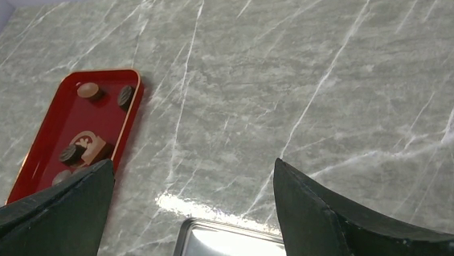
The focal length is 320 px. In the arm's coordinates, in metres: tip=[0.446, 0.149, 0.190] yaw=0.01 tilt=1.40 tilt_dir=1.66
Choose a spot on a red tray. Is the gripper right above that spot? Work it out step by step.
Red tray: pixel (72, 114)
Where the gripper would land: (280, 233)
Offset right in the picture ≈ -0.298 m
Offset up in the picture ≈ 0.199 m
Picture right, in the arm's axes = (cos(yaw), sin(yaw)) = (cos(0.01), sin(0.01)) = (1.000, 0.010)
Picture up, in the arm's axes = (-sin(yaw), cos(yaw)) = (-0.010, 1.000)
Move = offset right * picture right + offset up * picture up = -0.298 * (1.000, 0.010) + 0.199 * (-0.010, 1.000) = (-0.300, 0.196) m
New position = tip + move = (0.446, 0.149) + (-0.300, 0.196) = (0.146, 0.345) m
Length of the move = sqrt((-0.300)^2 + 0.196^2) = 0.358 m
Lined up (within 0.02 m)? 0.358 >= 0.02, so no
